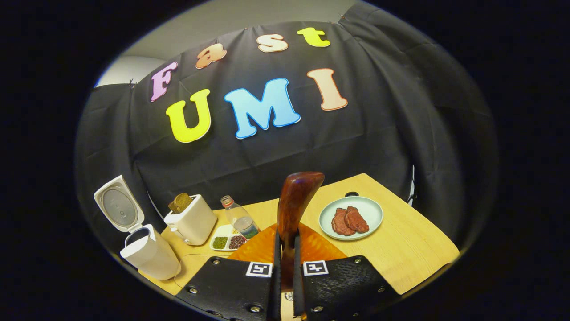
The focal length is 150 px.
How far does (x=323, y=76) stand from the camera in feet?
2.111

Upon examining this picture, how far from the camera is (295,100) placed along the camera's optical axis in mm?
688

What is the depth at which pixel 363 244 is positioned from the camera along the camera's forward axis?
0.275 meters

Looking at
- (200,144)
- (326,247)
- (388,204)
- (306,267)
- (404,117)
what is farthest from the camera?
(200,144)

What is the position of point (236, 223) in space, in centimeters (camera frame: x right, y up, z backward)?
(-13.1, -17.8, -33.0)

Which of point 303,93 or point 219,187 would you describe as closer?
point 303,93

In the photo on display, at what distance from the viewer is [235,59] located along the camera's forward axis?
0.611 m

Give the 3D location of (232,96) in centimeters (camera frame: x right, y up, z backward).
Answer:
(-29.8, 41.4, -67.7)

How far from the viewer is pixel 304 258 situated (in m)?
0.077

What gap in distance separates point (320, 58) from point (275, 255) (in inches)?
38.00

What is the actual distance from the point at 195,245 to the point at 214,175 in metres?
0.479

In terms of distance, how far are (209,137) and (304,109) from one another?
0.560 metres

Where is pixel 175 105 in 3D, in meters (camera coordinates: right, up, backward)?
(-0.691, 0.409, -0.625)

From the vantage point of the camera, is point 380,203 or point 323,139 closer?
point 380,203

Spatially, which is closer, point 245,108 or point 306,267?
point 306,267

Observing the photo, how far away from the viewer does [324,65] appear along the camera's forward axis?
627 millimetres

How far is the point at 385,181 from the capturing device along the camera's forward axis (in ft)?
2.212

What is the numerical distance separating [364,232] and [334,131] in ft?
1.897

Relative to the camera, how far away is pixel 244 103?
0.690 meters

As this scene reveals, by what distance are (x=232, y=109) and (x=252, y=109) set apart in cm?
11.5

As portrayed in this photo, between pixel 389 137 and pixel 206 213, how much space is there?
1.023 metres

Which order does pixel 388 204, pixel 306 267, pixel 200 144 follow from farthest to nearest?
pixel 200 144
pixel 388 204
pixel 306 267

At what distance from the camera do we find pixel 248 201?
0.822 metres
